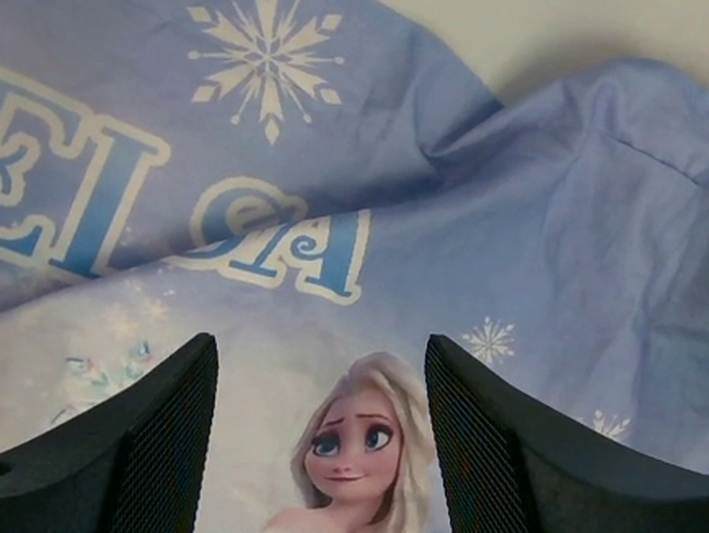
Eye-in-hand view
Input: Where along the depth axis is point <623, 317>, counting from the camera?
a. 23.8 centimetres b. 66.8 centimetres c. 39.8 centimetres d. 14.2 centimetres
Output: c
Input: From the camera's viewpoint, is point <317, 212> closer in than point <171, 463>?
a. Yes b. No
Output: b
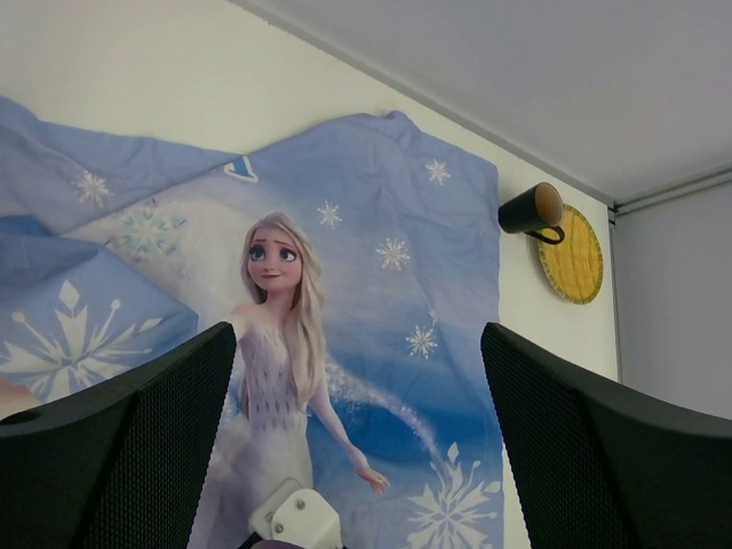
Input: Where along the depth axis is point <332, 367>, counting from the camera?
a. 50.2 centimetres b. 18.6 centimetres c. 82.4 centimetres d. 30.6 centimetres
Output: a
Input: From the camera's viewpoint, is point <189, 293> closer in than point <694, 185>?
a. No b. Yes
Output: b
